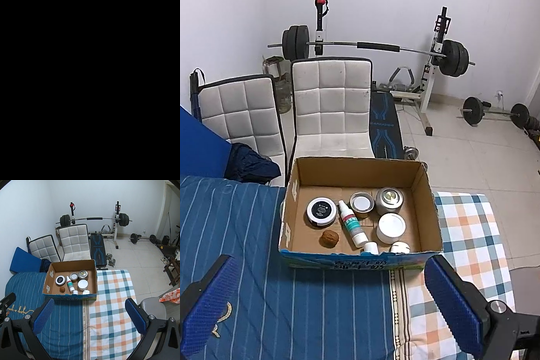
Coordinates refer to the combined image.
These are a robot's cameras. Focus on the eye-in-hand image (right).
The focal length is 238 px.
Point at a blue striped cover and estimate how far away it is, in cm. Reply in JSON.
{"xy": [193, 235], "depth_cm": 53.6}
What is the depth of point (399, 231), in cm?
51.9
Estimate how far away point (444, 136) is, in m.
1.89
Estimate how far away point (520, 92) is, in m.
1.91
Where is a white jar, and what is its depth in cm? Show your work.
Position in the image: (391, 227)
Edges: (381, 241), (399, 215)
Span in pixels = √((399 - 381)² + (241 - 215)²) = 32 px
Real span ≈ 7.5 cm
Depth = focal length · real span / span in pixels = 238 · 7.5 / 32 = 55.8 cm
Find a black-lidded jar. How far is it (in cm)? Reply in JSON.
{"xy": [320, 211], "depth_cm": 56.9}
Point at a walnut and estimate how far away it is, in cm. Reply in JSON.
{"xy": [330, 237], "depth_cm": 52.9}
